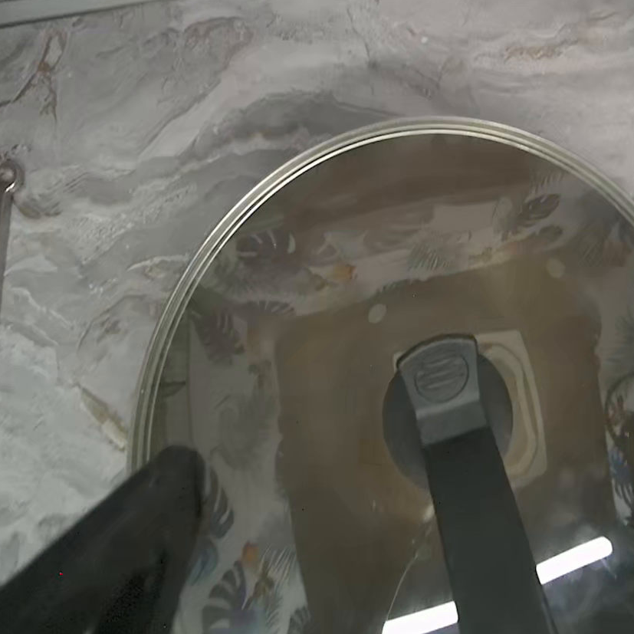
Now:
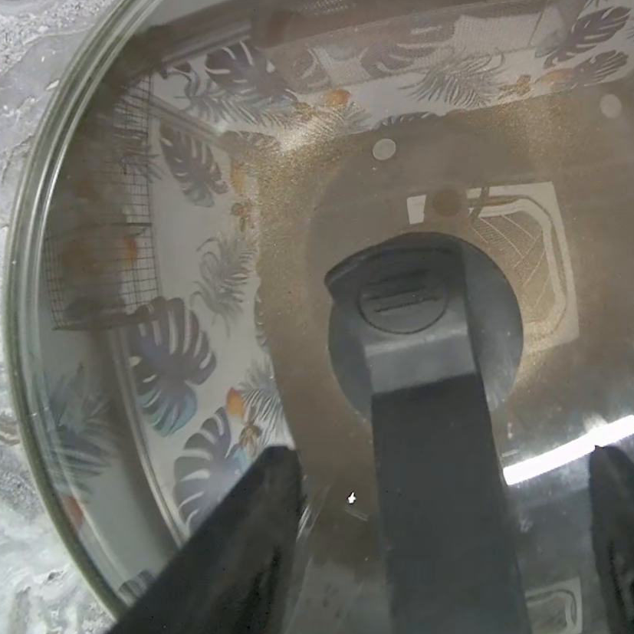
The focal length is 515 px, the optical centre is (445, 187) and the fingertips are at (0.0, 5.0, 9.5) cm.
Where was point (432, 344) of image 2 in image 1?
[460, 406]
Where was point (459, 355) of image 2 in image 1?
[477, 413]
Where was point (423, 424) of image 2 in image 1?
[462, 463]
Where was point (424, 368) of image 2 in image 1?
[456, 424]
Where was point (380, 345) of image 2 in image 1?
[427, 409]
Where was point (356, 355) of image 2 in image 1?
[412, 419]
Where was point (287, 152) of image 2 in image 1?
[299, 317]
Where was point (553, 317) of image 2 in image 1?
[527, 458]
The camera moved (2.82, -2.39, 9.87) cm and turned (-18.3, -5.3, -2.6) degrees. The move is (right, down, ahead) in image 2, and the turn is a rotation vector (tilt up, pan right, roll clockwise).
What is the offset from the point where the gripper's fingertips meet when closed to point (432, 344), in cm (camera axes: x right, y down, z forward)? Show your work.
Same point in image 1: (460, 406)
Lens distortion: small, but non-square pixels can throw off triangulation
Depth by eye ≈ 13.8 cm
Right of the camera ≈ -0.4 cm
Down from the camera ≈ 3.9 cm
From the fingertips = (right, down, depth) - fingertips = (-0.4, 3.9, 13.8) - (0.0, 5.0, 9.5) = (-0.4, -1.1, 4.3) cm
Is that point where the fingertips would close? no
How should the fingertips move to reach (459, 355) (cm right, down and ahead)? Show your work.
Same point in image 1: (477, 413)
Lens distortion: small, but non-square pixels can throw off triangulation
Depth by eye ≈ 13.8 cm
Right of the camera ≈ 0.4 cm
Down from the camera ≈ 4.2 cm
From the fingertips = (right, down, depth) - fingertips = (0.4, 4.2, 13.8) - (0.0, 5.0, 9.5) = (0.4, -0.8, 4.3) cm
Is that point where the fingertips would close? no
